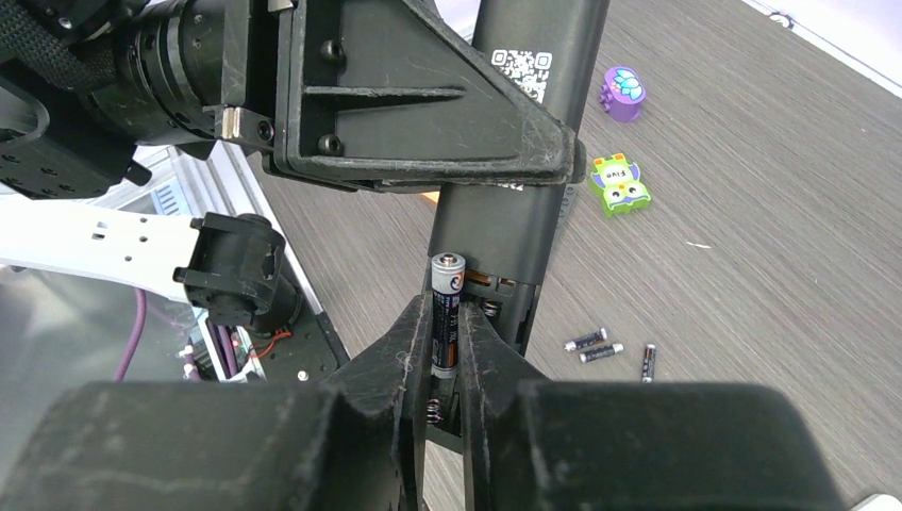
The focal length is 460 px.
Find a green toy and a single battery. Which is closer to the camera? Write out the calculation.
Green toy: pixel (620, 184), depth ≈ 50.9 cm
Single battery: pixel (447, 309), depth ≈ 13.6 cm
Depths: 13.6 < 50.9
Closer: single battery
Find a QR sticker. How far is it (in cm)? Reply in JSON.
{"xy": [523, 66], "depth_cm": 13.3}
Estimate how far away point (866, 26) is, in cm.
56.8
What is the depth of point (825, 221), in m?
0.483
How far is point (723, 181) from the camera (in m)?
0.518
